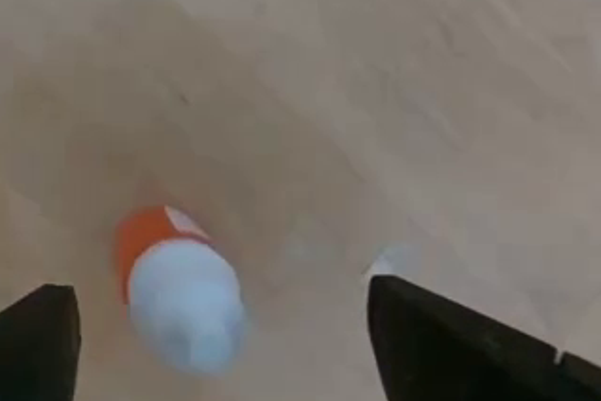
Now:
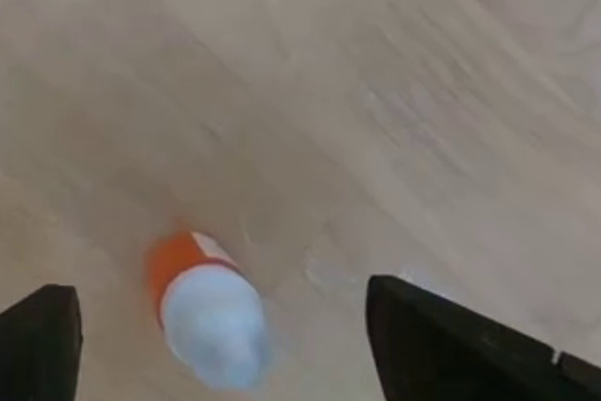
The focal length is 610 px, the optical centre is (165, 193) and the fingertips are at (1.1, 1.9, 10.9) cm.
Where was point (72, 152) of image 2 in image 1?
[31, 121]
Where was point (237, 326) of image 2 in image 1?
[210, 304]
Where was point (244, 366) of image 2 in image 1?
[218, 345]
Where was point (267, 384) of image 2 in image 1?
[242, 365]
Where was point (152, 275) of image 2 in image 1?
[117, 250]
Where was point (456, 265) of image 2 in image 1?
[444, 239]
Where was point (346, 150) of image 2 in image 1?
[331, 119]
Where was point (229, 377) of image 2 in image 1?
[202, 357]
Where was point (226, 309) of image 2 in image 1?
[199, 287]
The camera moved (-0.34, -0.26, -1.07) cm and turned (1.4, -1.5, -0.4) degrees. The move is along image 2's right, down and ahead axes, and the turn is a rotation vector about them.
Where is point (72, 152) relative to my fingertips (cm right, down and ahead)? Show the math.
In image 1: (31, 121)
Lens distortion: small
With the camera's turn undone = (31, 121) rotated by (-1.4, 1.5, 0.4) degrees = (48, 136)
Shift in x = 48 - 72 = -24 px
Pixels from centre = 48 - 165 = -117 px
Depth = (focal length * move right - pixels from centre * move ahead) / shift = (610 * (-0.34) - (-117) * (-1.07)) / (-24) = (-207.4 - 125.19) / (-24) = -332.59 / (-24) = 13.9 cm
Right of the camera = (x - centre x) * depth / focal length = (72 - 165) * 13.9 / 610 = -2.1 cm
Down from the camera = (y - centre y) * depth / focal length = (152 - 193) * 13.9 / 610 = -0.9 cm
Offset = (right, down, depth) - fingertips = (-2.1, -0.9, 13.9) - (1.1, 1.9, 10.9) = (-3.2, -2.8, 3.0) cm
If I closed now, would that point be between the fingertips? no
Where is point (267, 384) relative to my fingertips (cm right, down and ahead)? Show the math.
In image 1: (242, 365)
Lens distortion: small
With the camera's turn undone = (242, 365) rotated by (-1.4, 1.5, 0.4) degrees = (258, 382)
Shift in x = 258 - 267 = -9 px, too small to triangulate
Depth: about 15.4 cm
Right of the camera = (x - centre x) * depth / focal length = (267 - 165) * 15.4 / 610 = 2.6 cm
Down from the camera = (y - centre y) * depth / focal length = (384 - 193) * 15.4 / 610 = 4.8 cm
Offset = (right, down, depth) - fingertips = (2.6, 4.8, 15.4) - (1.1, 1.9, 10.9) = (1.5, 2.9, 4.5) cm
If I closed now, would that point be between the fingertips? no
